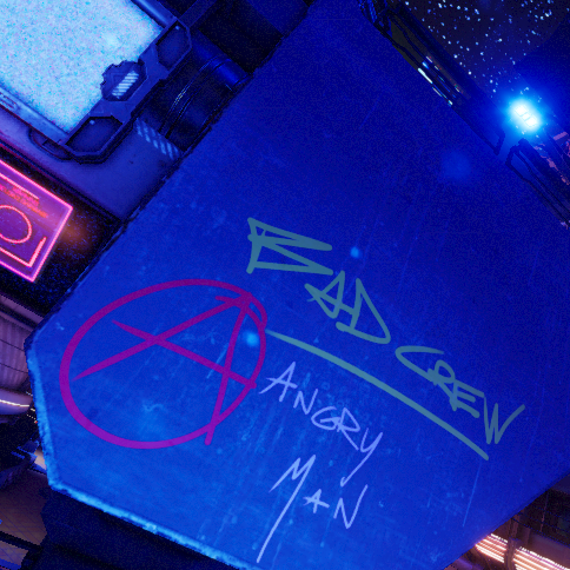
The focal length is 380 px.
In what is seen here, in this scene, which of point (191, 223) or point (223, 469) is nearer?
point (223, 469)

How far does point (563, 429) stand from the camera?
16.6 ft

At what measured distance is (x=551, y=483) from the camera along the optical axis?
4779mm

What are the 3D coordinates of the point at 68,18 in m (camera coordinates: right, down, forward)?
(-1.81, -2.25, 3.35)

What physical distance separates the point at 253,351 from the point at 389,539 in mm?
2381

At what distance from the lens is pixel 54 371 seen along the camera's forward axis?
2.93 m

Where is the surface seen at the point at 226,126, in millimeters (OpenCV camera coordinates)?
(-571, -1593, 3874)

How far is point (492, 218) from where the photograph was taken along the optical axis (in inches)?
208

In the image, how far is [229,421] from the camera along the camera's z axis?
334 centimetres

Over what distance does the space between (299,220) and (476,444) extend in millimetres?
3416

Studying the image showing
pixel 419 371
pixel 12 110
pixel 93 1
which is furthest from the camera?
pixel 419 371

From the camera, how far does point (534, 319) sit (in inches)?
207

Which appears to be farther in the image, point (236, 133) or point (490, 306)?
point (490, 306)

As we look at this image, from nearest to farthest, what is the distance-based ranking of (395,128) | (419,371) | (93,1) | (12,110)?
(12,110) < (93,1) < (419,371) < (395,128)

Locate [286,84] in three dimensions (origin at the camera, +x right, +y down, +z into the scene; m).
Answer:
(0.04, -2.25, 4.27)

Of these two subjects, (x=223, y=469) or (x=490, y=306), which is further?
(x=490, y=306)

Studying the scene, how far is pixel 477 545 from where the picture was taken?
1394 cm

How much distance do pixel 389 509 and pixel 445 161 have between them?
439 cm

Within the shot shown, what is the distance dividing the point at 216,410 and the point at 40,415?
126 cm

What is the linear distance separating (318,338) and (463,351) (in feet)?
6.78

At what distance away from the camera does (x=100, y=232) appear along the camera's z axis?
12.3 feet

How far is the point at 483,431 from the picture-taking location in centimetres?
447

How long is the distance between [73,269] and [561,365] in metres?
6.51
